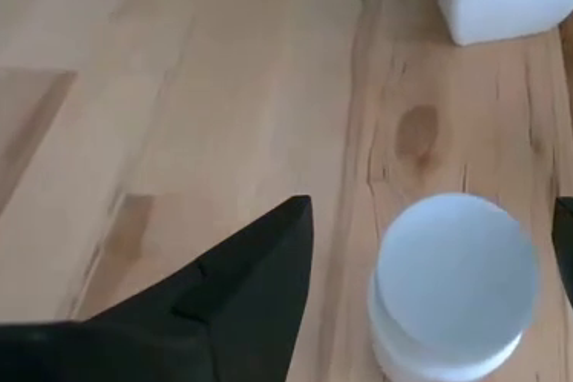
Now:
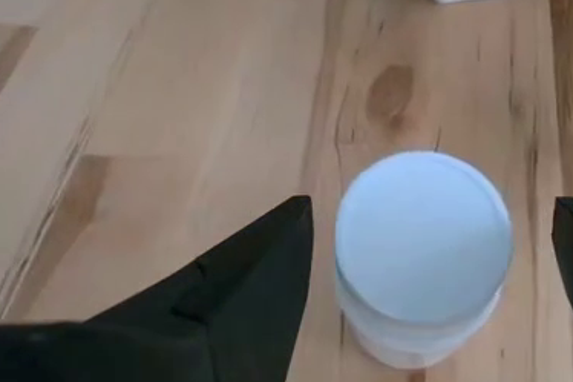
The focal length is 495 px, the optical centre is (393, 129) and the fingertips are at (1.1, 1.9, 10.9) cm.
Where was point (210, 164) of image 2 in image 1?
[248, 203]
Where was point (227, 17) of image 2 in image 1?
[257, 61]
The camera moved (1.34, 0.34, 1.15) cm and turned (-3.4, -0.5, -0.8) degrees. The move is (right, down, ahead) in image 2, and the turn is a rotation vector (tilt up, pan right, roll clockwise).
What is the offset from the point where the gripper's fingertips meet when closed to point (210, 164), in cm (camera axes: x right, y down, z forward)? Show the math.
Same point in image 1: (248, 203)
Lens distortion: small
Corrected for the turn = (248, 203) rotated by (3.4, 0.5, 0.8) degrees = (253, 171)
Disparity in x = 253 - 210 = 43 px
Pixels from centre = 253 - 393 = -140 px
Depth = (focal length * move right - pixels from centre * move ahead) / disparity = (495 * 1.34 - (-140) * 1.15) / 43 = (663.3 - (-161)) / 43 = 824.3 / 43 = 19.2 cm
Right of the camera = (x - centre x) * depth / focal length = (210 - 393) * 19.2 / 495 = -7.1 cm
Down from the camera = (y - centre y) * depth / focal length = (164 - 129) * 19.2 / 495 = 1.4 cm
Offset = (right, down, depth) - fingertips = (-7.1, 1.4, 19.2) - (1.1, 1.9, 10.9) = (-8.2, -0.5, 8.3) cm
If I closed now, would that point be between the fingertips? no
